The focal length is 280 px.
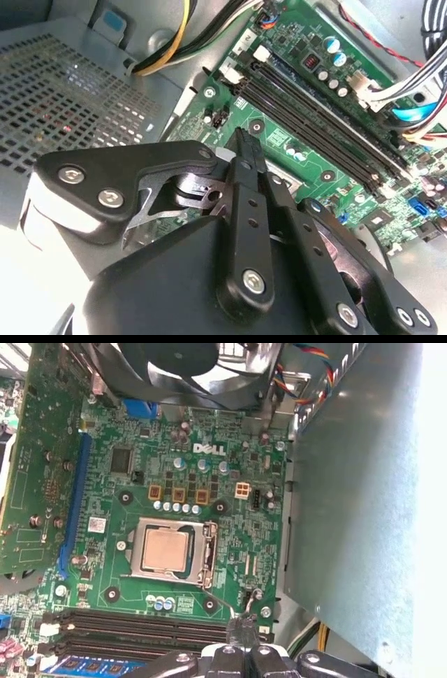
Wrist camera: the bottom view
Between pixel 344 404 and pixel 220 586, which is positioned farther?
pixel 220 586

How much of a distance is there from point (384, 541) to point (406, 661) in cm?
3.7

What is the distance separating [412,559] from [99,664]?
0.660 feet

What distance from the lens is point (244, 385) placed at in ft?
0.53

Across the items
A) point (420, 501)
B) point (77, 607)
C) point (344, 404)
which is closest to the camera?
point (420, 501)

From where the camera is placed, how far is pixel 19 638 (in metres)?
0.21

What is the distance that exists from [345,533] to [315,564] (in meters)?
0.04

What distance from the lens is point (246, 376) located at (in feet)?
0.52

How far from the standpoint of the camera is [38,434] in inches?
6.44

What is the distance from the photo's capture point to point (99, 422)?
0.22 m

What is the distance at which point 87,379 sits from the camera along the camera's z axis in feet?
0.69

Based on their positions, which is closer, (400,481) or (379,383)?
(400,481)

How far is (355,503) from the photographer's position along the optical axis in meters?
0.12

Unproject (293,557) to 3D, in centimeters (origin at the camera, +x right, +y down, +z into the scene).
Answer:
(5.4, 3.3, 21.1)

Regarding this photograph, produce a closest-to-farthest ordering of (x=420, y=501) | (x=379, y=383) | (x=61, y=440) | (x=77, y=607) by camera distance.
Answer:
(x=420, y=501) < (x=379, y=383) < (x=61, y=440) < (x=77, y=607)

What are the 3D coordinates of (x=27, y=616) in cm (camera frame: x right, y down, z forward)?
(-15.0, 7.8, 20.9)

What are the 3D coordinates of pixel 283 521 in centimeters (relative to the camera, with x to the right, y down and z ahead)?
(4.9, 0.6, 22.6)

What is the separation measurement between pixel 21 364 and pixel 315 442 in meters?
0.23

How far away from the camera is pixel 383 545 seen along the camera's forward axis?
3.75 inches

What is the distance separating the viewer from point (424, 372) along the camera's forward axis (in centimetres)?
8.6

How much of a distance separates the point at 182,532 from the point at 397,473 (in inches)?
5.95

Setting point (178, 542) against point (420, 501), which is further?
point (178, 542)

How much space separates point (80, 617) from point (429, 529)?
0.22 m
